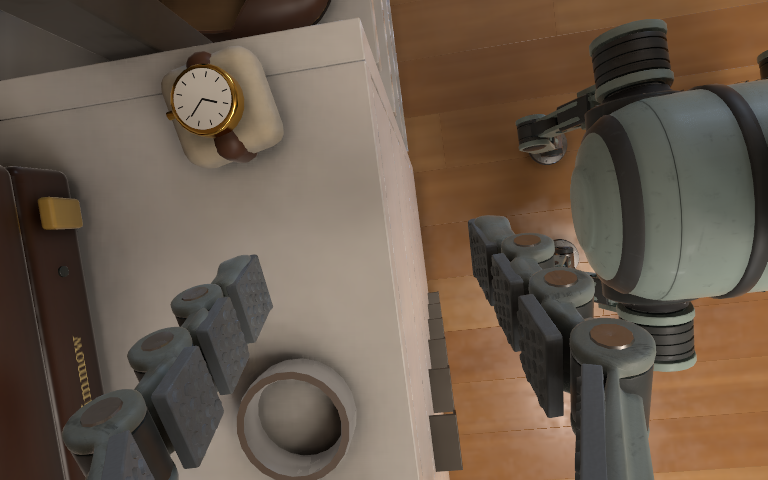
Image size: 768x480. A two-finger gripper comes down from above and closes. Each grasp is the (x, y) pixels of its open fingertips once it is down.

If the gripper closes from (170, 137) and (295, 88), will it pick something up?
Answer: Yes

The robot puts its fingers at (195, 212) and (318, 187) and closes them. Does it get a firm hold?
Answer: No

